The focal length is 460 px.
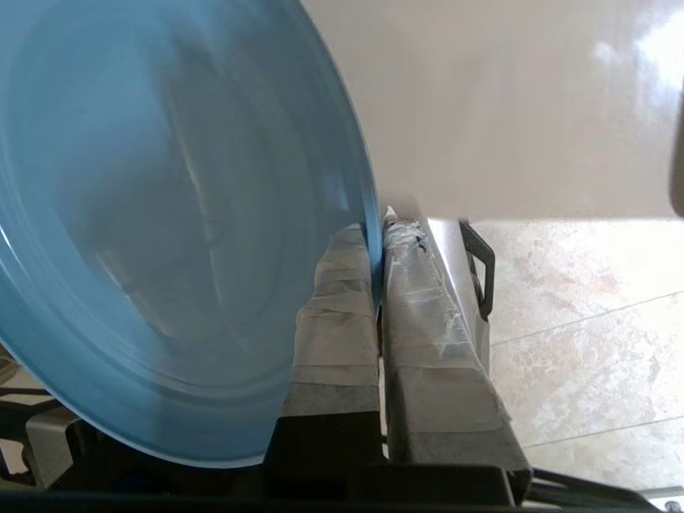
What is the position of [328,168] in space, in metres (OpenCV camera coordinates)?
(-0.005, -0.030, 0.159)

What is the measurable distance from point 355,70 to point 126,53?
0.090 metres

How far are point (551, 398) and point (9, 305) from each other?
1323mm

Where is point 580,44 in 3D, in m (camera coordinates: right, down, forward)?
(0.087, -0.077, 0.166)

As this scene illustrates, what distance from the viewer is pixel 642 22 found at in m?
0.158

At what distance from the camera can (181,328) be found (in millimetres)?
209

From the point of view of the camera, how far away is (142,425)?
0.198 m

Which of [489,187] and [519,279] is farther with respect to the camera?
[519,279]

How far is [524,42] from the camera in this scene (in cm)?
17.0

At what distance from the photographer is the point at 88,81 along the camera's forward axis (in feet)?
0.596

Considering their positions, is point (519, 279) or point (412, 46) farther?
point (519, 279)

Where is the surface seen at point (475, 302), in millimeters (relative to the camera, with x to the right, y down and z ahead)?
(268, 91, 920)

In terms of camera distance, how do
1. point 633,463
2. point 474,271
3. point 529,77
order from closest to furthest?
point 529,77, point 474,271, point 633,463

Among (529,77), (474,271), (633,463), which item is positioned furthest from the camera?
(633,463)

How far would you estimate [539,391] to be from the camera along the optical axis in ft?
4.108

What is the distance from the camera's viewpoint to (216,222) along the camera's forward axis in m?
0.193

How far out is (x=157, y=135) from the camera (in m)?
0.188

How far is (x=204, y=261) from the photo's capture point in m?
0.200

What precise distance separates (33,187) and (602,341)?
124.0cm

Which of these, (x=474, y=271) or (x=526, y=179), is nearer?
(x=526, y=179)

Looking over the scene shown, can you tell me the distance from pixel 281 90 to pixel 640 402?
1355 mm

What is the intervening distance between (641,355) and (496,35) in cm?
120.7

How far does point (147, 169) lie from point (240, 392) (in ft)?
0.339
